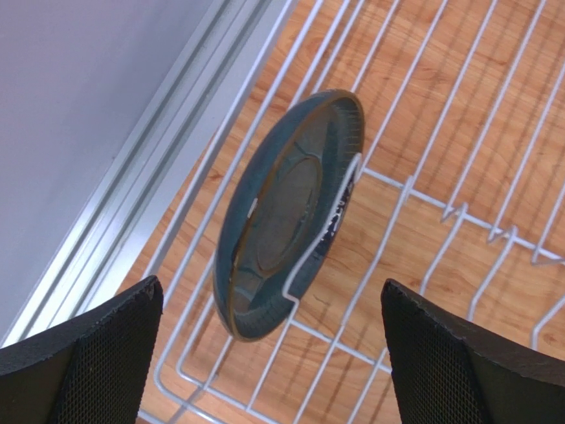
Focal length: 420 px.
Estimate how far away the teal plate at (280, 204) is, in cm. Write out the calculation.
True span ≈ 12.4 cm
Edges: (231, 334), (339, 90)
Span in the image = √((339 - 231)² + (334 - 90)²) = 267 px
Distance = focal length · true span / span in the image = 420 · 12.4 / 267 = 19.5 cm
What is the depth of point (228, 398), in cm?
26.0
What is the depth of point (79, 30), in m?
0.239
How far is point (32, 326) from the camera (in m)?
0.313
